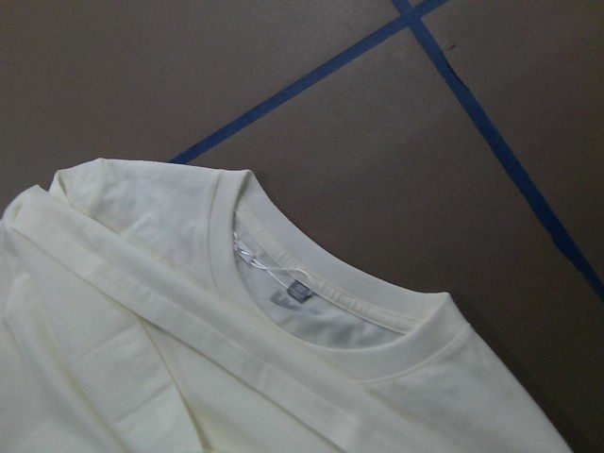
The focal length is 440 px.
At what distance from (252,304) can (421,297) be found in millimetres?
116

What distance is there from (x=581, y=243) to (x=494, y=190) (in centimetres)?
6.0

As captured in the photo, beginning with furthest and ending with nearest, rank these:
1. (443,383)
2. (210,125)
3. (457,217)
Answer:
(210,125)
(457,217)
(443,383)

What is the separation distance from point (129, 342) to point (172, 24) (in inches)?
10.35

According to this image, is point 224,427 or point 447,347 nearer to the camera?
point 447,347

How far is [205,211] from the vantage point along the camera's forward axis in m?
0.327

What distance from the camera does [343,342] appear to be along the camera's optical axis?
290 mm

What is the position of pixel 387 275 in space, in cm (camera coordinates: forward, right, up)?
(29.4, 5.7, -3.4)

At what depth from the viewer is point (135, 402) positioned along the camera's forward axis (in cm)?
30.7

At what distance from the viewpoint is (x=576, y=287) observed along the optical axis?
0.866ft

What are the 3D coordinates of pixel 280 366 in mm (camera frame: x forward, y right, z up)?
(295, -15, -96)

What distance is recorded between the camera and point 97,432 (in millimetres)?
307

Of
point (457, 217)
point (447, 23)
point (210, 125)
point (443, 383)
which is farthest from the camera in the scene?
point (210, 125)

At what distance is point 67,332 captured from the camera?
1.081 ft

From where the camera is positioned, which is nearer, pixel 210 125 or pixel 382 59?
pixel 382 59

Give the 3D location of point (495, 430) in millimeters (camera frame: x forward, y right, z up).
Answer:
(256, 113, -121)

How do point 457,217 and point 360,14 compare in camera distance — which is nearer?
point 457,217

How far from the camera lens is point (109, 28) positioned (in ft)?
1.275

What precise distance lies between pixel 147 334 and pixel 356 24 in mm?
278

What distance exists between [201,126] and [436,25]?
19.1 cm

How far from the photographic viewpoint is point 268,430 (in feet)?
0.942

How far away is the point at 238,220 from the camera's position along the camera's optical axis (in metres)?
0.320

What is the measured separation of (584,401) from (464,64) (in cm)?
22.7
